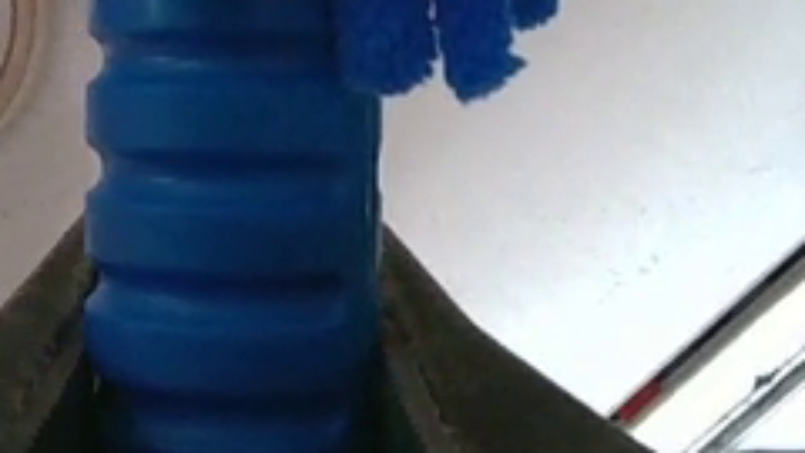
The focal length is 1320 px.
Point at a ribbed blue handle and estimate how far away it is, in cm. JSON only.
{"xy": [233, 203], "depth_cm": 10.8}
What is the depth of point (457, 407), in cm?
9.2
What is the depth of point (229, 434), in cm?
10.7
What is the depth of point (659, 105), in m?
0.333
